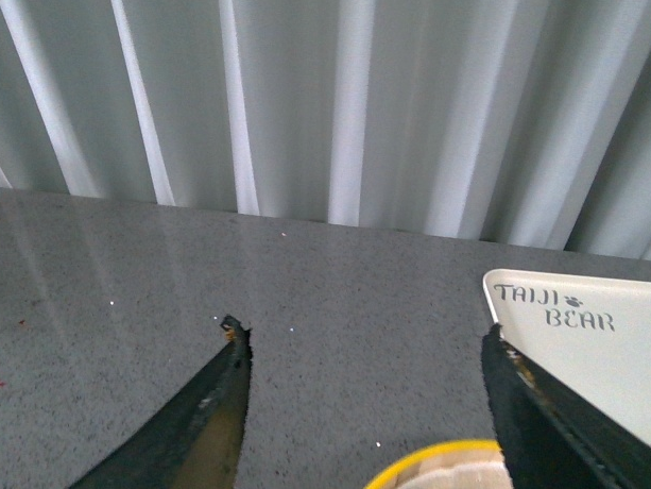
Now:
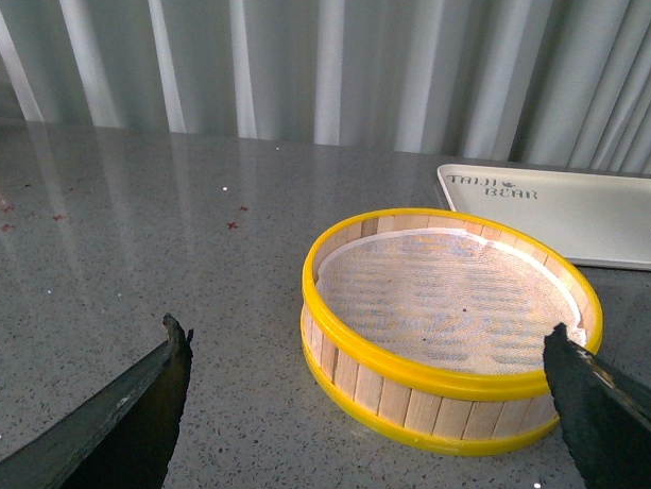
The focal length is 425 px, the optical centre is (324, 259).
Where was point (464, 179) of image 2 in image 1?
[517, 291]
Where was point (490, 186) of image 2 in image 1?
[550, 306]
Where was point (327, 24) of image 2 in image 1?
[346, 92]
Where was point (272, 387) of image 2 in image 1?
out of view
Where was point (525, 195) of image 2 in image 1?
[597, 322]
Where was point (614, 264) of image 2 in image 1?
out of view
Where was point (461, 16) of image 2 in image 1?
[519, 84]
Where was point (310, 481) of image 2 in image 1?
out of view
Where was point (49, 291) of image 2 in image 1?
out of view
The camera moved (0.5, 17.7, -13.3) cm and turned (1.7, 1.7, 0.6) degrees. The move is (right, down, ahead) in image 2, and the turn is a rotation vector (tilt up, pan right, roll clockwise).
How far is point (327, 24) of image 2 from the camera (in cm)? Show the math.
Same point in image 1: (346, 92)
Lens distortion: small
Corrected for the turn = (346, 92) rotated by (-1.7, -1.7, -0.6) degrees = (332, 106)
Parallax in y = 106 − 24 = 82 px
Pixels from centre = 106 − 259 = -153 px
Depth = (focal length × move down − pixels from centre × move ahead) ÷ parallax = (425 × 17.7 − (-153) × (-13.3)) ÷ 82 = (7522.5 − 2034.9) ÷ 82 = 5487.6 ÷ 82 = 66.9 cm
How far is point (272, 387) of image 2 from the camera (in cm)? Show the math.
Same point in image 1: out of view, so can't triangulate
Estimated depth ≈ 30.6 cm
